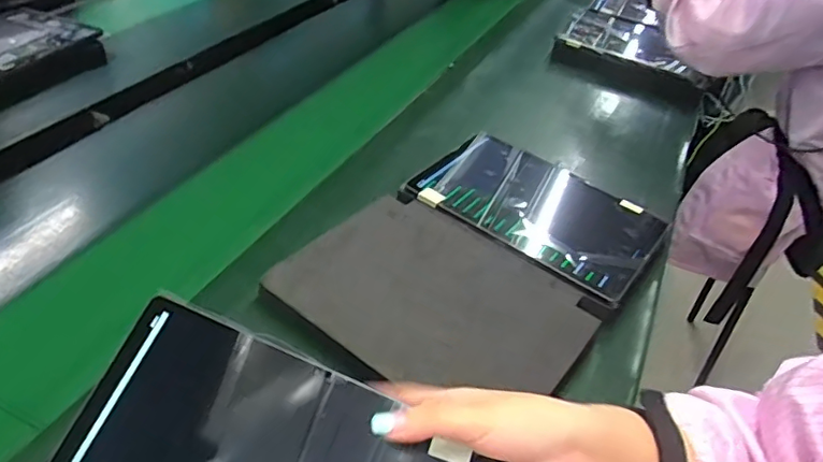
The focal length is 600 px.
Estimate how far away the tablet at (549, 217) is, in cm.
66.8
